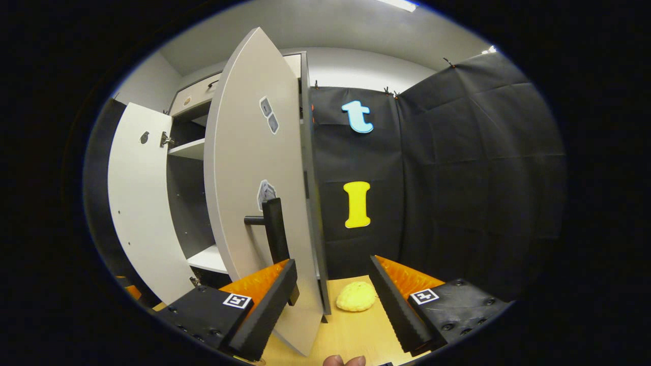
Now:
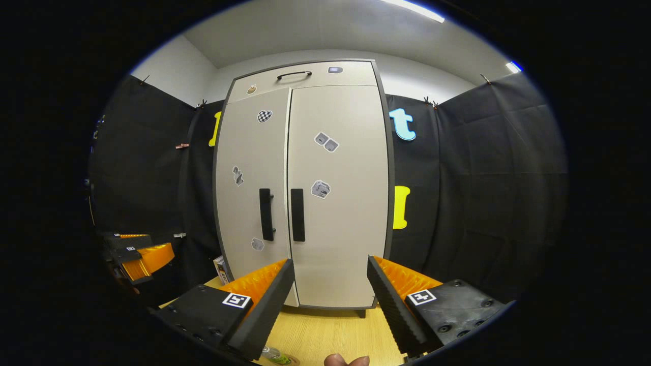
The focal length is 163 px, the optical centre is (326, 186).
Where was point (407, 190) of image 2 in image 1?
[366, 185]
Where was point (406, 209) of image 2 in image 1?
[367, 205]
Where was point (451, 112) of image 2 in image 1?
[412, 100]
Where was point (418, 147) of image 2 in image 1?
[376, 139]
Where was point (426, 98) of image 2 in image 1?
[386, 89]
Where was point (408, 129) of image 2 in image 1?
[364, 122]
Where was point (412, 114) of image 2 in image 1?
[370, 105]
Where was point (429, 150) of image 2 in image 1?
[389, 142]
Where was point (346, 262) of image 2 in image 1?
hidden
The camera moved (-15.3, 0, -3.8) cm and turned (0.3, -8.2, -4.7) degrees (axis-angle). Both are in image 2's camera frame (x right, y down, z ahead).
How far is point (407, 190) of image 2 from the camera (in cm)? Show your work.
In image 1: (366, 185)
Lens distortion: too large to triangulate
Estimated depth ≈ 103.9 cm
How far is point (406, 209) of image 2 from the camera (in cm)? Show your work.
In image 1: (367, 205)
Lens distortion: too large to triangulate
Estimated depth ≈ 103.8 cm
